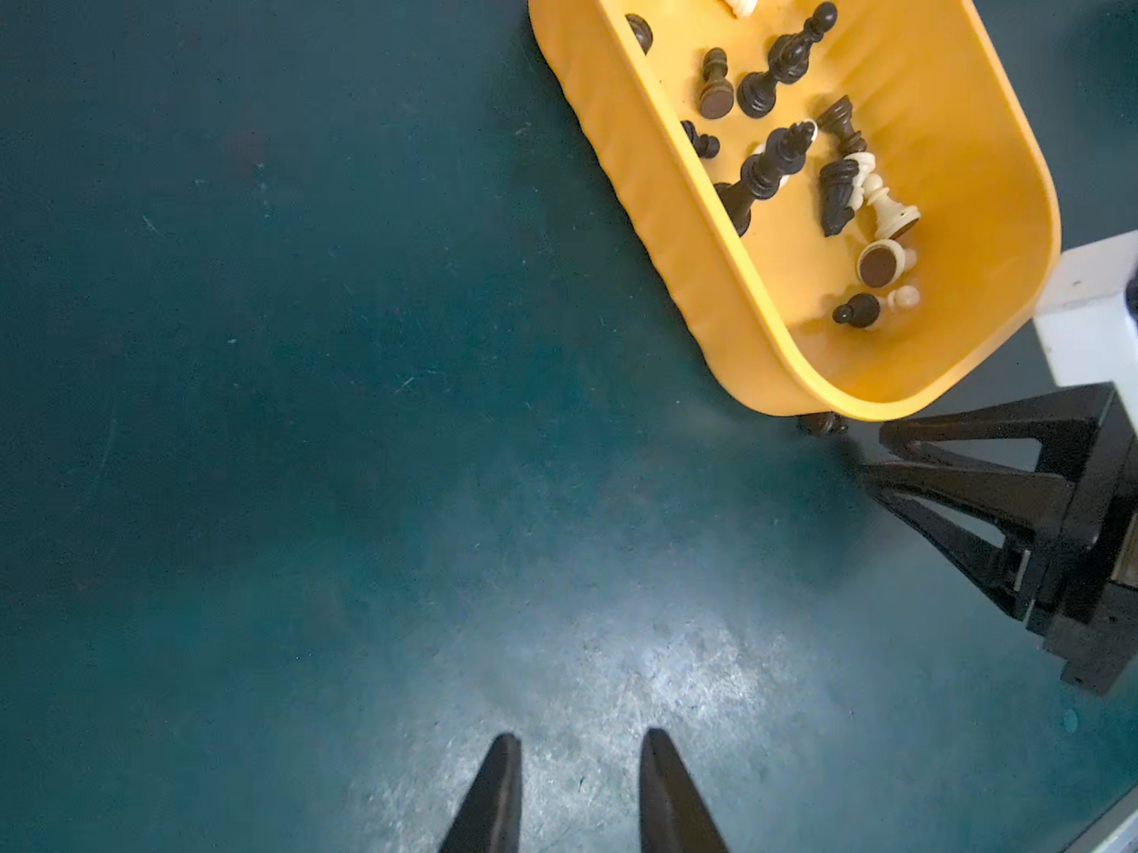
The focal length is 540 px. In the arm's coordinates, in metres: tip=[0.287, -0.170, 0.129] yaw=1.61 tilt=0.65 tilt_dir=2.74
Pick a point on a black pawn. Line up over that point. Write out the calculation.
Black pawn: pixel (791, 48)
Going straight down, the gripper lands at: (485, 646)
Gap right in the picture ≈ 0.134 m
Gap up in the picture ≈ 0.249 m
Picture right, in the arm's axes = (cos(yaw), sin(yaw)) = (cos(1.61), sin(1.61)) = (-0.039, 0.999)
Picture up, in the arm's axes = (-sin(yaw), cos(yaw)) = (-0.999, -0.039)
Move = gap right × picture right + gap up × picture up = 0.134 × (-0.039, 0.999) + 0.249 × (-0.999, -0.039) = (-0.254, 0.124) m
Target = tip + move = (0.287, -0.170) + (-0.254, 0.124) = (0.033, -0.046) m
Length of the move = √((-0.254)² + 0.124²) = 0.283 m
Lined up already (within 0.02 m)? 0.283 ≥ 0.02, so no
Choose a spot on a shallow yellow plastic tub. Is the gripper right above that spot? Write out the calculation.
Shallow yellow plastic tub: pixel (904, 54)
Going straight down, the gripper lands at: (485, 646)
Gap right in the picture ≈ 0.181 m
Gap up in the picture ≈ 0.243 m
Picture right, in the arm's axes = (cos(yaw), sin(yaw)) = (cos(1.61), sin(1.61)) = (-0.039, 0.999)
Picture up, in the arm's axes = (-sin(yaw), cos(yaw)) = (-0.999, -0.039)
Move = gap right × picture right + gap up × picture up = 0.181 × (-0.039, 0.999) + 0.243 × (-0.999, -0.039) = (-0.250, 0.171) m
Target = tip + move = (0.287, -0.170) + (-0.250, 0.171) = (0.037, 0.001) m
Length of the move = √((-0.250)² + 0.171²) = 0.303 m
Lined up (within 0.02 m)? 0.303 ≥ 0.02, so no
